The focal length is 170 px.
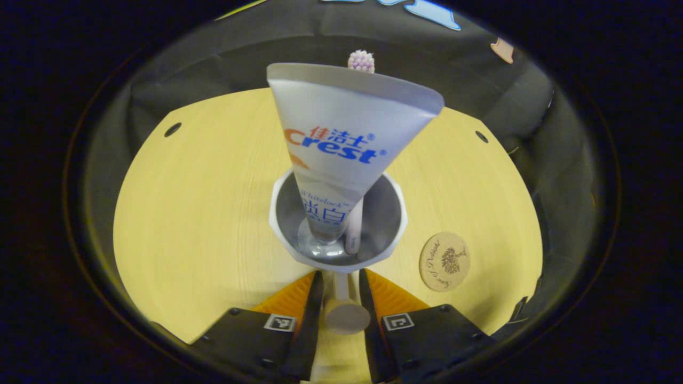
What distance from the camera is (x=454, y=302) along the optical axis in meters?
0.170

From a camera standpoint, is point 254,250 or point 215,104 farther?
point 215,104

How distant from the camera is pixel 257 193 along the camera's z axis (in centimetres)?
21.3

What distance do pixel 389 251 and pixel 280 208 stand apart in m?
0.078

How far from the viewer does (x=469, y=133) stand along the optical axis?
38.7 centimetres

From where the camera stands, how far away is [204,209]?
0.189 metres

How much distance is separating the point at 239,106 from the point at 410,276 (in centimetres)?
51.4

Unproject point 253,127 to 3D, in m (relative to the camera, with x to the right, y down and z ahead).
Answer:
(-0.169, -0.152, 0.272)

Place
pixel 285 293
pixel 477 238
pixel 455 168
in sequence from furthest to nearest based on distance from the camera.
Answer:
1. pixel 455 168
2. pixel 477 238
3. pixel 285 293

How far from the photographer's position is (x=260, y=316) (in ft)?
0.212

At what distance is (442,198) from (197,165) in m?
0.434

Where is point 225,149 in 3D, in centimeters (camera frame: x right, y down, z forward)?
(-20.4, -9.5, 24.1)

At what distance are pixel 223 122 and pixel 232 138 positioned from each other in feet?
0.280

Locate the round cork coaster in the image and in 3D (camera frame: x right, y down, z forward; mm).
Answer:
(444, 261), at (151, 107, 199)

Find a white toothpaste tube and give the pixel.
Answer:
(347, 128)

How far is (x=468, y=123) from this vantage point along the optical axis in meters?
0.424

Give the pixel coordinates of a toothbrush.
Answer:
[362, 61]

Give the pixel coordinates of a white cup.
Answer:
(389, 213)

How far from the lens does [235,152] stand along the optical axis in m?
0.239

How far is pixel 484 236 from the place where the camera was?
0.230 meters

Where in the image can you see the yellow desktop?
(203, 213)

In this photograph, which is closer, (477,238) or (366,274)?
(366,274)
